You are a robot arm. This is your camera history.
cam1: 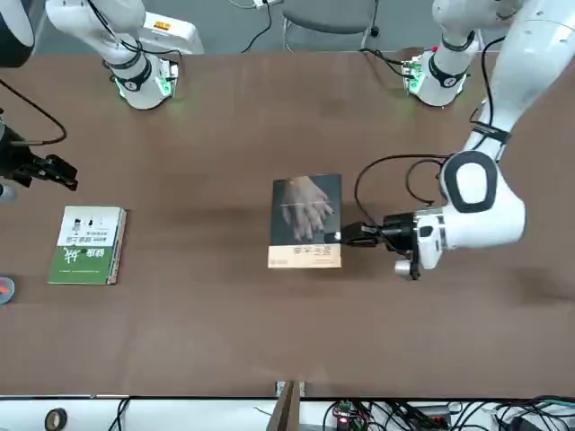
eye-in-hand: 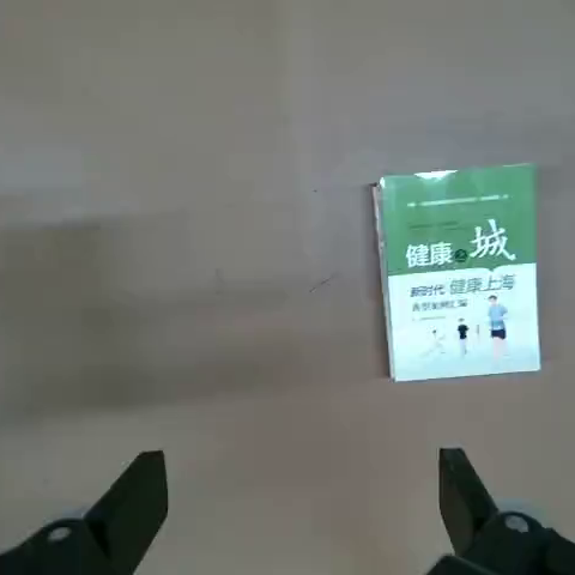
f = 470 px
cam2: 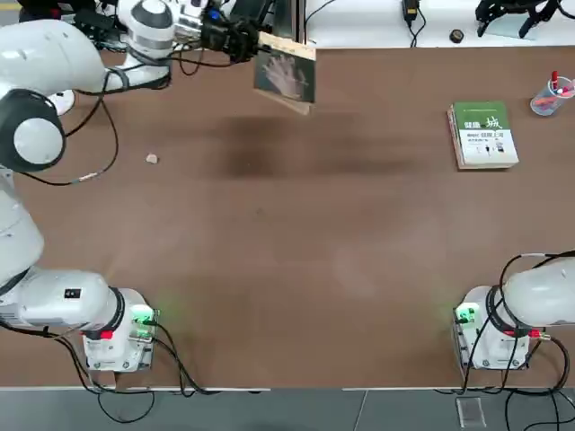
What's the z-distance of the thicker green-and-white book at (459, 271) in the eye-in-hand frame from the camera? 53.4 cm.
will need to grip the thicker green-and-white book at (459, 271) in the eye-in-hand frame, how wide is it 18.0 cm.
